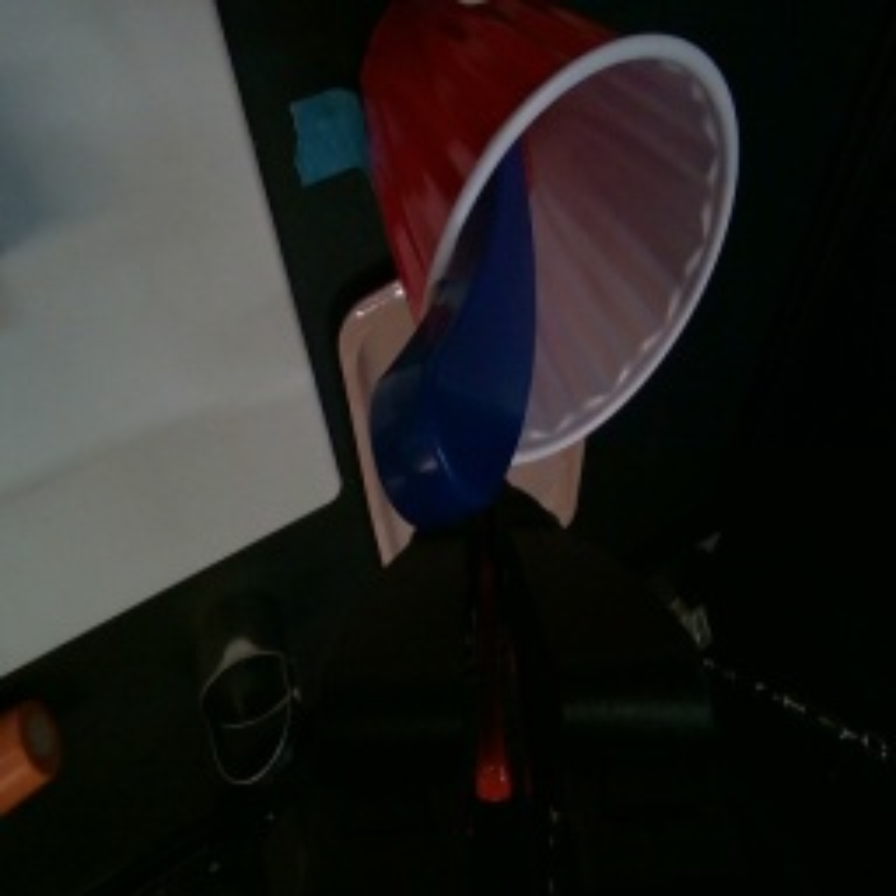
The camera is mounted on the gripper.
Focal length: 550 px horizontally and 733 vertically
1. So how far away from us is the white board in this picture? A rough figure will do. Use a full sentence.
The white board has a depth from the camera of 24 centimetres.
